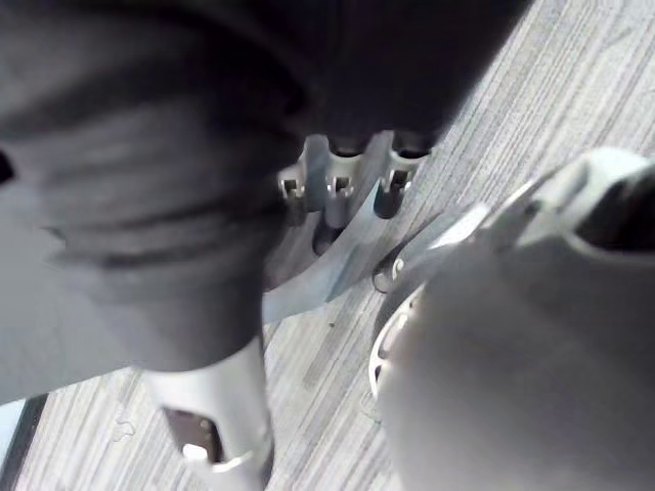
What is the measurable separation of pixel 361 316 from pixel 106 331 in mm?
458

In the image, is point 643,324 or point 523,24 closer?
point 643,324

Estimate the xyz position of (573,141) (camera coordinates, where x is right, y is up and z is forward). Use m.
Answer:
(0.402, 0.183, 0.483)

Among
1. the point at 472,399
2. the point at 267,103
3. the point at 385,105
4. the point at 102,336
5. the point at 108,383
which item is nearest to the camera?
the point at 267,103

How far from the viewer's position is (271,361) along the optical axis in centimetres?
64.5

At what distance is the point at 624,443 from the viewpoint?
3.45 inches

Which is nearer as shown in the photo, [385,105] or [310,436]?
[385,105]

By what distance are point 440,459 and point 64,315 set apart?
0.195 meters

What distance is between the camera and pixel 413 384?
0.121m

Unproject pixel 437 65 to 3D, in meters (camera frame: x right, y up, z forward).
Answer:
(0.025, 0.040, 0.065)

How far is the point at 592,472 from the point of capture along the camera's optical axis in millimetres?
93

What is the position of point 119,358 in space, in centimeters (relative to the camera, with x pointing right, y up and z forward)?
(-13.0, -6.6, 20.2)

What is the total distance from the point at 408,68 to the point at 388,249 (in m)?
0.526

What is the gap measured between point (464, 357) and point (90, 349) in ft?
0.678

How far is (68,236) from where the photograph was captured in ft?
0.137

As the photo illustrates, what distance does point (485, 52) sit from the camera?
0.224 ft

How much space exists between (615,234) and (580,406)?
2.25 inches

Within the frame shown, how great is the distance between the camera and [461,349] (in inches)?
4.20

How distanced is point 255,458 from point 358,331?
534mm

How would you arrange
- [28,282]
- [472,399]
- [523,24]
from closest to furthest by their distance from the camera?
[472,399]
[28,282]
[523,24]

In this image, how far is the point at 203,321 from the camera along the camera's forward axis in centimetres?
5.1

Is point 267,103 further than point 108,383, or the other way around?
point 108,383

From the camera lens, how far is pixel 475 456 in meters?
0.126
